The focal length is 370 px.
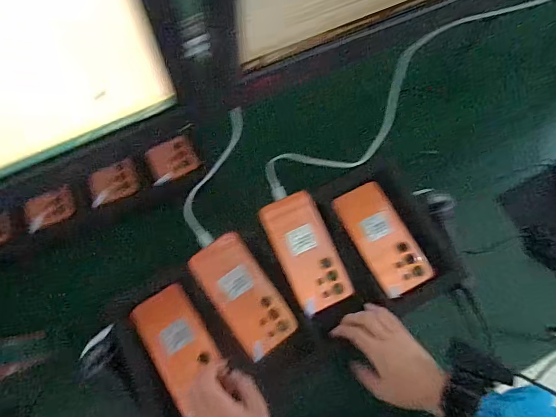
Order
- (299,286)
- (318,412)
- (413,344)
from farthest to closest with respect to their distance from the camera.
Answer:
(318,412) → (299,286) → (413,344)

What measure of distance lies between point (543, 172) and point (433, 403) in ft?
1.679

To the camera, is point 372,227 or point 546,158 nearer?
point 372,227

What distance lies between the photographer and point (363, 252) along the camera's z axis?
58.1 cm

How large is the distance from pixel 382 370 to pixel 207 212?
1.021 ft

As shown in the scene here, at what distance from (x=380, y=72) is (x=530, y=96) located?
40.1cm

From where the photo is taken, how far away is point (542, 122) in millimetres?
721

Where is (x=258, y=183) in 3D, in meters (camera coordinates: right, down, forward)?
(-0.030, -0.038, 0.557)

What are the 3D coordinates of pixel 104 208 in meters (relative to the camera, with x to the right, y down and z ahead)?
(-0.319, -0.001, 0.670)

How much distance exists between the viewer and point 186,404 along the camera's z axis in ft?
1.611

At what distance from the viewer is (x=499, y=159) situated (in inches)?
28.56

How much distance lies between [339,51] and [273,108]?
0.116m

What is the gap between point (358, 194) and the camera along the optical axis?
59.3 cm

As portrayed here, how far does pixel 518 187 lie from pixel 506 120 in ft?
0.419

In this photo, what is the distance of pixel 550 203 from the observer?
0.710m

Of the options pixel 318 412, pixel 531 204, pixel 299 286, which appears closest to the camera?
pixel 299 286

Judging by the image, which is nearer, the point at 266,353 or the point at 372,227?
the point at 266,353

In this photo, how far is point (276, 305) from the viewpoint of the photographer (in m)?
0.535

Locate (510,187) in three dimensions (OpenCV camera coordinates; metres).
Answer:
(0.433, -0.040, 0.722)

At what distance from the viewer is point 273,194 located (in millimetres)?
565

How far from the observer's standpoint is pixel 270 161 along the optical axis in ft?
1.824

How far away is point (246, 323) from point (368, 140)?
308 mm

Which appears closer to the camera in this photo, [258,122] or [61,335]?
[258,122]
